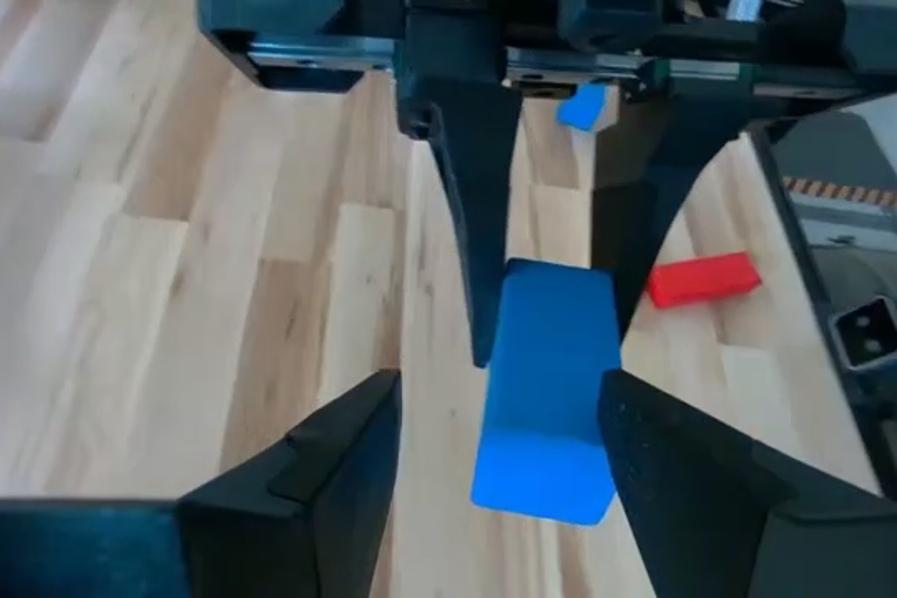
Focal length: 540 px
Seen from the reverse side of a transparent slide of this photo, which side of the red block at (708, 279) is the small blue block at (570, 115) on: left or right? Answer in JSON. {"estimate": "right"}
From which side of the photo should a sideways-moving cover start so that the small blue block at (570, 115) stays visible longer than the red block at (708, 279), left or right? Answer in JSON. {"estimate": "right"}
